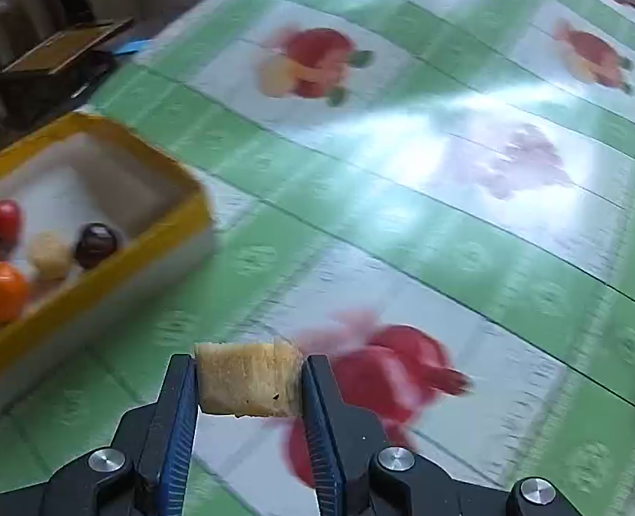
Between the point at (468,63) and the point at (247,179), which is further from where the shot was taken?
The point at (468,63) is deeper.
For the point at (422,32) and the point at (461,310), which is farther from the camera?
The point at (422,32) lies farther out.
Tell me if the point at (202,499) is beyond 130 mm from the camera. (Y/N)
Y.
